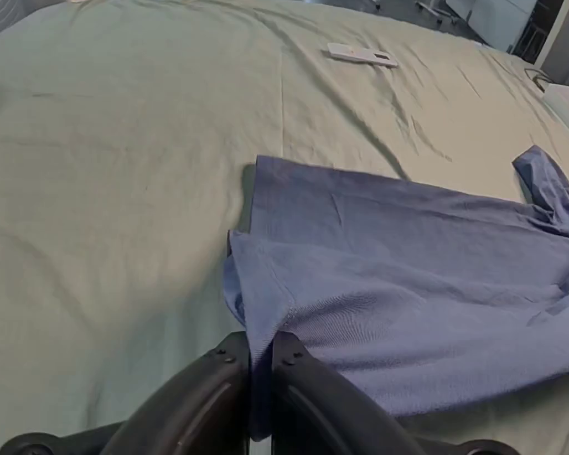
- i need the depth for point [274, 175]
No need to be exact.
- About 35 centimetres from the camera.
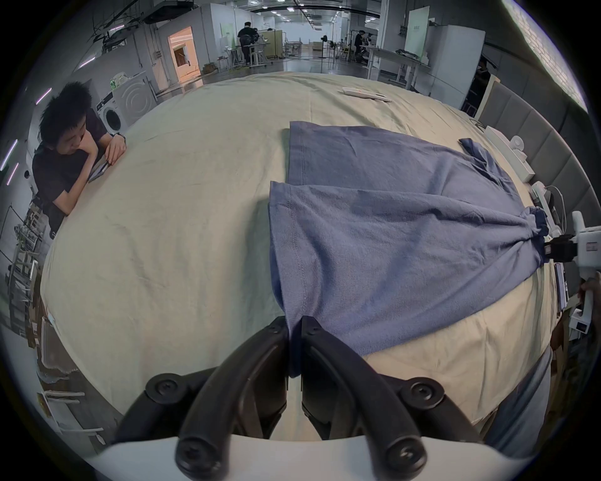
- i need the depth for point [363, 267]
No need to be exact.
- About 14 centimetres from the camera.
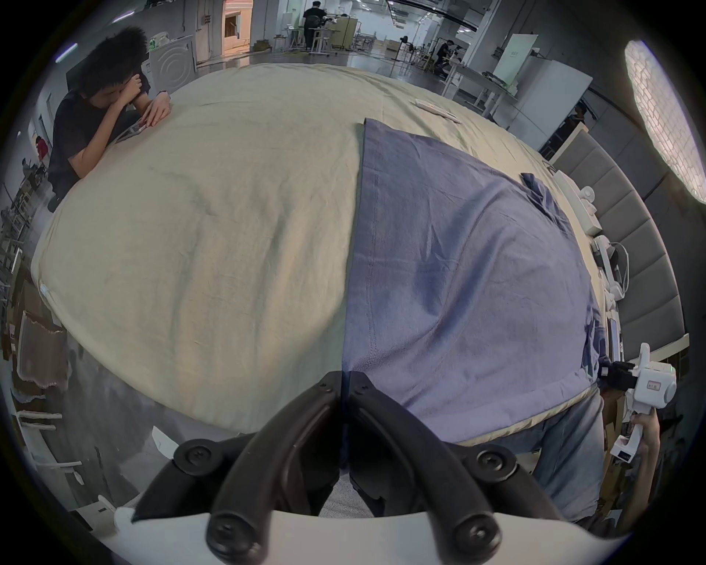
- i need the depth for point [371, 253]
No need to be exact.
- About 20 centimetres from the camera.
